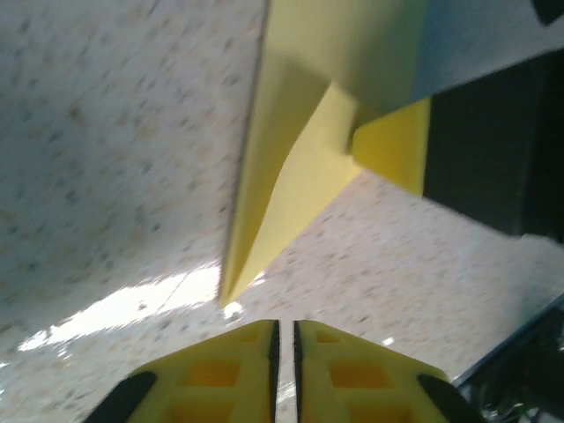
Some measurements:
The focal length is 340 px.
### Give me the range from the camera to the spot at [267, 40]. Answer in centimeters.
13.2 centimeters.

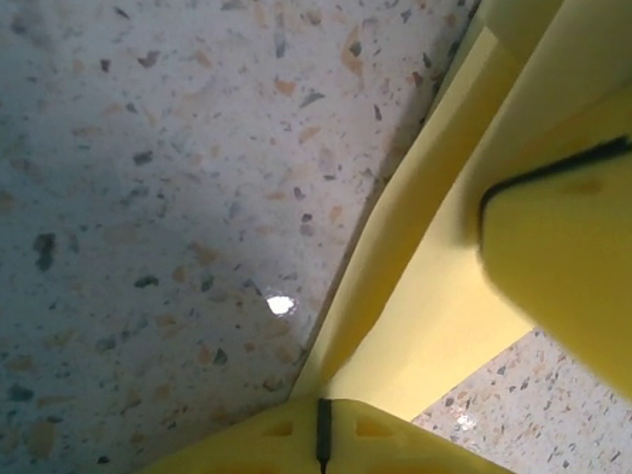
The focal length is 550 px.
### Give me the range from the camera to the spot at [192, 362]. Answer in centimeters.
7.8 centimeters.

